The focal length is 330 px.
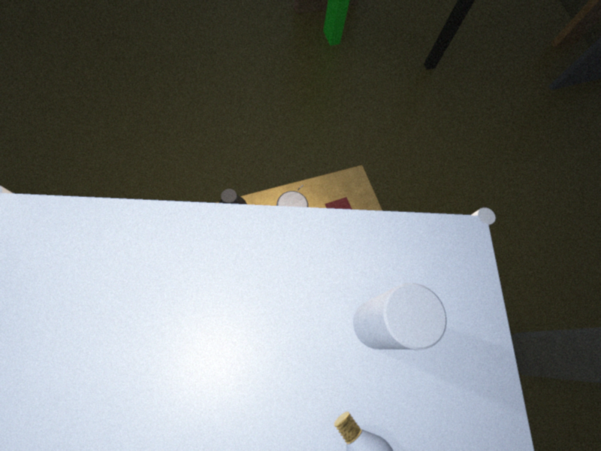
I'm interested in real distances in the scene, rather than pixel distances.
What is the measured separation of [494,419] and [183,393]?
0.760 ft

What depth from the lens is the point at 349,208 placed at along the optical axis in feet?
2.87

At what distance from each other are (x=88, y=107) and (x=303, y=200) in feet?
6.43

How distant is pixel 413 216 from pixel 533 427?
193.3cm

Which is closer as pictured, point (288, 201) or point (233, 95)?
point (288, 201)

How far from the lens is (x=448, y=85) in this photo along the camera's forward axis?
2337 millimetres

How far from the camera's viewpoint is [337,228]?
0.29m

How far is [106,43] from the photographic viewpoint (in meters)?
2.21

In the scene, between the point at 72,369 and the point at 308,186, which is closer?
the point at 72,369

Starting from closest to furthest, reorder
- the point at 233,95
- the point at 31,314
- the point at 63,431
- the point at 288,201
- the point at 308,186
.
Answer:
the point at 63,431
the point at 31,314
the point at 288,201
the point at 308,186
the point at 233,95

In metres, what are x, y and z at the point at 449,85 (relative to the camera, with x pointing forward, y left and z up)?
(2.338, -1.069, 1.004)

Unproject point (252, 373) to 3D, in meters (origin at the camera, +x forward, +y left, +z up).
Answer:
(0.243, 0.036, -0.110)

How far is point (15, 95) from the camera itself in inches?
79.29

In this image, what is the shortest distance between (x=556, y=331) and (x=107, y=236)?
1855 mm

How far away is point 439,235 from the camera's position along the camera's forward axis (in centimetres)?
29.5

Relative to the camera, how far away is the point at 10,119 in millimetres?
1953

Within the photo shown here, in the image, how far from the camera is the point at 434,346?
260mm
